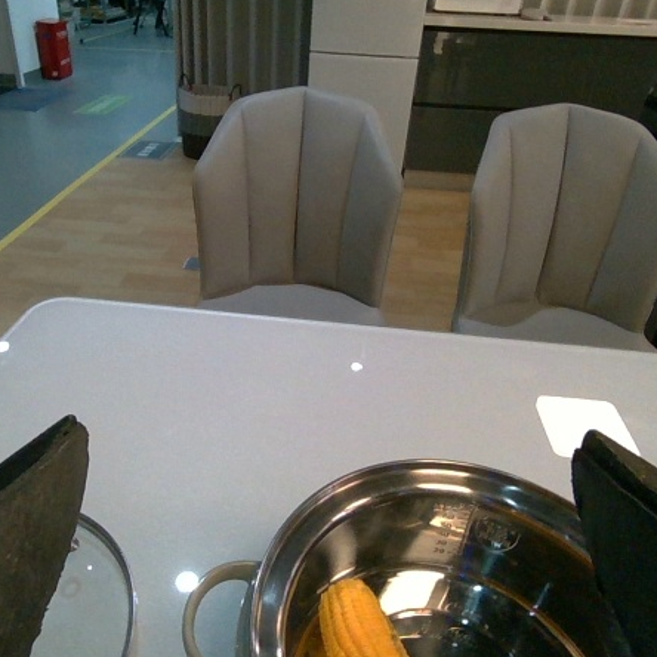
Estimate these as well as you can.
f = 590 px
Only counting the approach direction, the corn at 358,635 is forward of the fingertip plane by 12 cm.
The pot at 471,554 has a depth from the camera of 39 cm.
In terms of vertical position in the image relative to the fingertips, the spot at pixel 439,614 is further down.
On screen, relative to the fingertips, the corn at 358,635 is lower.
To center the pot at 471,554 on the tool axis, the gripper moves 12 cm right and 26 cm down.
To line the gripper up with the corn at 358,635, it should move 4 cm right and 26 cm down.
